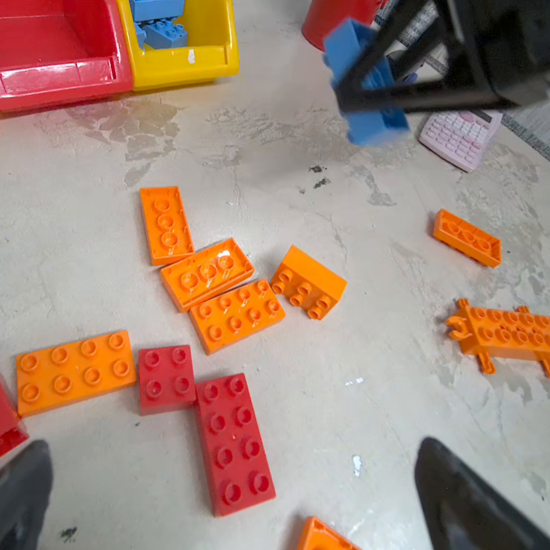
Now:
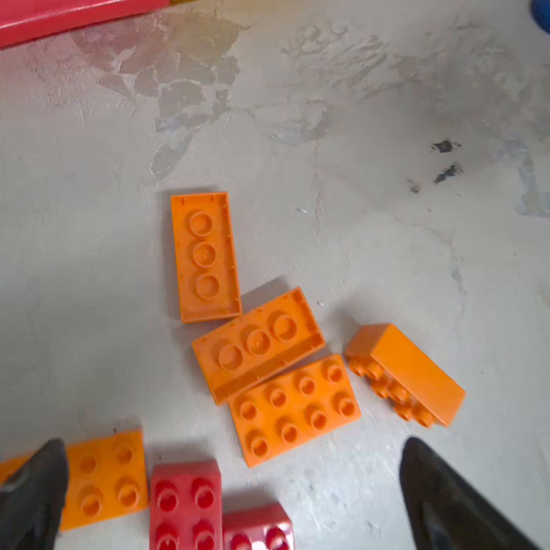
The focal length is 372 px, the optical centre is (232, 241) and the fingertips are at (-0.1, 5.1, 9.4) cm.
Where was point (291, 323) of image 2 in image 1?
[229, 259]
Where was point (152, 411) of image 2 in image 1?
[134, 325]
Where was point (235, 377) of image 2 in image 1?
[194, 293]
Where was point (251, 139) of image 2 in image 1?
[191, 165]
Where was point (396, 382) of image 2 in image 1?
[302, 277]
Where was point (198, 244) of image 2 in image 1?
[161, 216]
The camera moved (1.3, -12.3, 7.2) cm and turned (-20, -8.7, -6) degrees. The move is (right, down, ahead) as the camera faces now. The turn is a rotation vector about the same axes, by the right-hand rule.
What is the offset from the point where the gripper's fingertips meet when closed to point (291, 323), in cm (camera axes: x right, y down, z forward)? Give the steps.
Match in image 1: (229, 259)
Lens distortion: small
With the camera's turn undone = (229, 259) rotated by (20, 8.7, 6) degrees = (293, 128)
Disparity in y = 128 − 323 = -195 px
Pixels from centre = 128 − 241 = -113 px
Depth = (focal length × move down − pixels from centre × move ahead) / disparity = (372 × (-12.3) − (-113) × 7.2) / (-195) = (-4575.6 − (-813.6)) / (-195) = -3762 / (-195) = 19.3 cm
Right of the camera ≈ 3.1 cm
Down from the camera ≈ 4.0 cm
Offset = (right, down, depth) − fingertips = (3.1, 4.0, 19.3) − (-0.1, 5.1, 9.4) = (3.2, -1.1, 9.9) cm
Between the fingers? no
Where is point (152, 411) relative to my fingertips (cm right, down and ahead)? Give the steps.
Match in image 1: (134, 325)
Lens distortion: small
With the camera's turn undone = (134, 325) rotated by (20, 8.7, 6) degrees = (193, 186)
Disparity in y = 186 − 411 = -225 px
Pixels from centre = 186 − 241 = -55 px
Depth = (focal length × move down − pixels from centre × move ahead) / disparity = (372 × (-12.3) − (-55) × 7.2) / (-225) = (-4575.6 − (-396)) / (-225) = -4179.6 / (-225) = 18.6 cm
Right of the camera ≈ -4.0 cm
Down from the camera ≈ 7.9 cm
Offset = (right, down, depth) − fingertips = (-4.0, 7.9, 18.6) − (-0.1, 5.1, 9.4) = (-3.9, 2.8, 9.2) cm
Between the fingers? no
